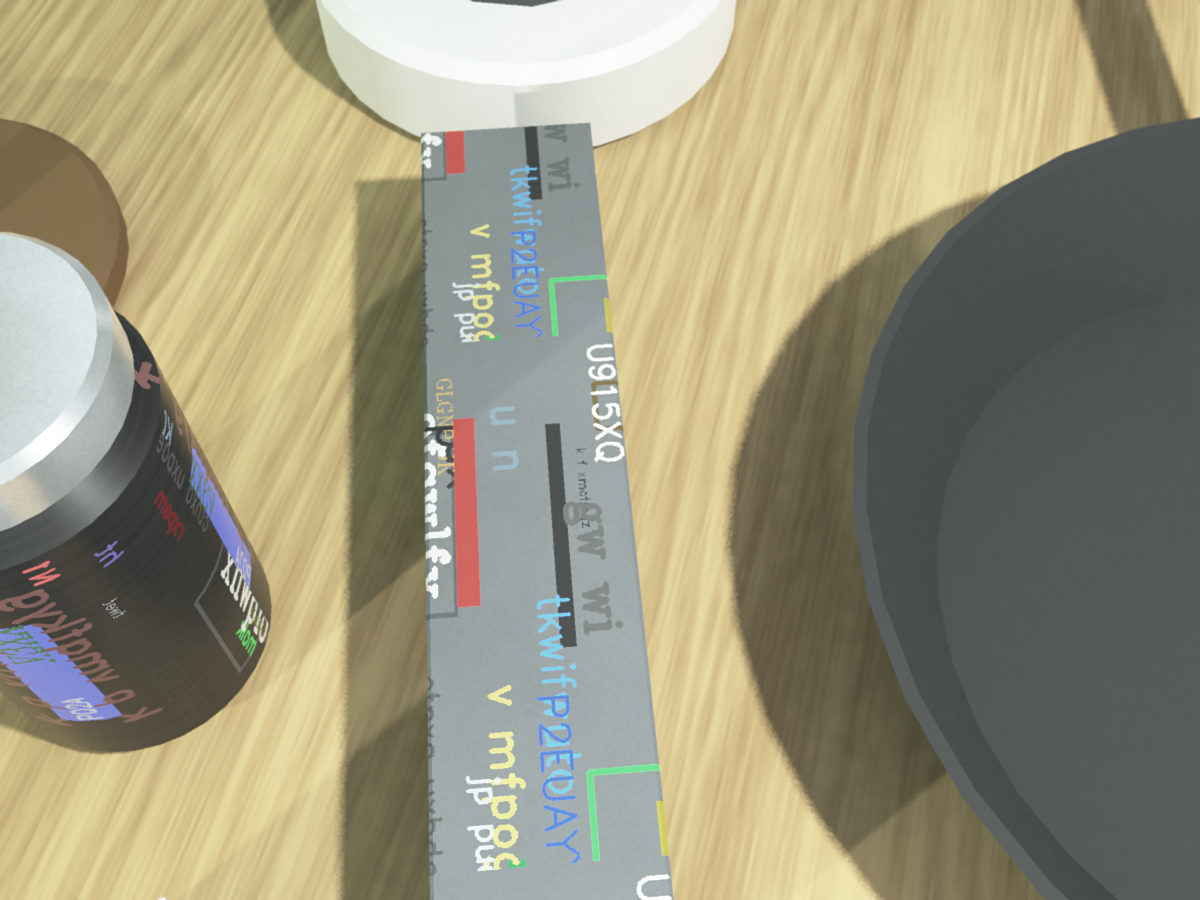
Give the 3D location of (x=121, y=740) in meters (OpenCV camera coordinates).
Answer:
(-0.103, 0.063, 0.276)

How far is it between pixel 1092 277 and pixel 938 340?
59 millimetres

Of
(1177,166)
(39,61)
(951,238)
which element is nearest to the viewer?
(951,238)

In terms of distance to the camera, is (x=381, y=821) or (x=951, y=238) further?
(x=951, y=238)

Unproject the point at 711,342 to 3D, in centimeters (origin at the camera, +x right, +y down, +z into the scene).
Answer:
(3.0, -2.9, 34.7)

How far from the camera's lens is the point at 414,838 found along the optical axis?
0.912 feet

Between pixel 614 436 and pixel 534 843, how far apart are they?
0.090 metres

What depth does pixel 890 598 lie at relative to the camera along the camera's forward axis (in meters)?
0.263

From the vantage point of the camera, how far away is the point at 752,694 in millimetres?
295

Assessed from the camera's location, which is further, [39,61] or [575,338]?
[39,61]

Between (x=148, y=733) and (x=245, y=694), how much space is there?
0.025m

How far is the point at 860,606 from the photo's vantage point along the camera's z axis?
30.6 cm

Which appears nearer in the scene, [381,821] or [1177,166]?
[381,821]

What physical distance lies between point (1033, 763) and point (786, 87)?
0.218 m

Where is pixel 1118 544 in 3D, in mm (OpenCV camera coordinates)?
(125, 23, 310)

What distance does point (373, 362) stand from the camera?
0.344 meters

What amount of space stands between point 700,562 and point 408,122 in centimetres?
16.3

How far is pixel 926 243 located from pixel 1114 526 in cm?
9.9

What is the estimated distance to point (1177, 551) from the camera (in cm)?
30.9

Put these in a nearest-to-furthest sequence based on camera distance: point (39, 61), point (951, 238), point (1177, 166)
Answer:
1. point (951, 238)
2. point (1177, 166)
3. point (39, 61)

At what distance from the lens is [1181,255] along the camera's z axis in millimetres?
343

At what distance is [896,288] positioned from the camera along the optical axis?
0.356 m

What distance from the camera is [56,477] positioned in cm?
20.4
